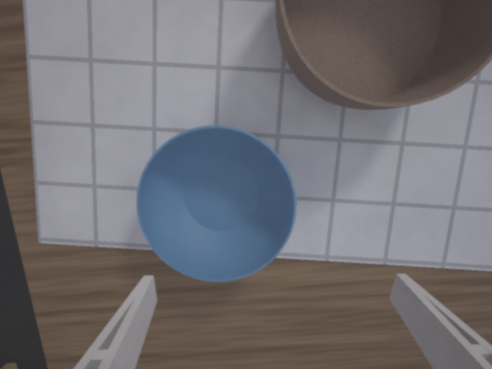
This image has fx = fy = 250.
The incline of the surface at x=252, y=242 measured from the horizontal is 50°.
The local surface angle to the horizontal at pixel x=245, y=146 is 52°.
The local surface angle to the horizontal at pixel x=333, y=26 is 0°.
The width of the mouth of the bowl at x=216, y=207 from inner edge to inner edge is 3.2 in.
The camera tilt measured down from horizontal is 80°.
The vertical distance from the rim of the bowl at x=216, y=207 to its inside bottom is 1.1 in.
